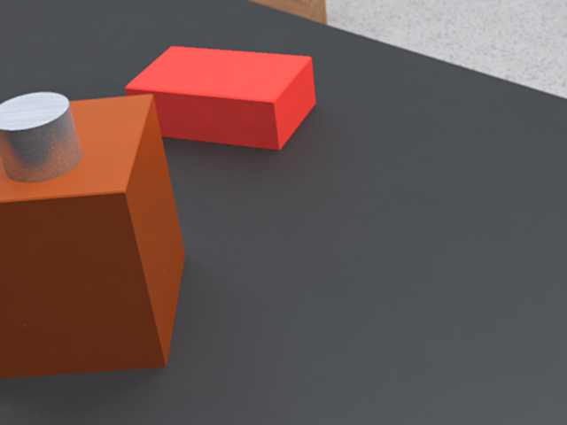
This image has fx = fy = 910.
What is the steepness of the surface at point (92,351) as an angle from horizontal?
90°
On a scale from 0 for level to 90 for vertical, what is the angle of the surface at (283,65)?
0°
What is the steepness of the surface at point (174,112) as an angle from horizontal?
90°
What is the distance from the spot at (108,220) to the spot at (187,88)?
0.161 meters
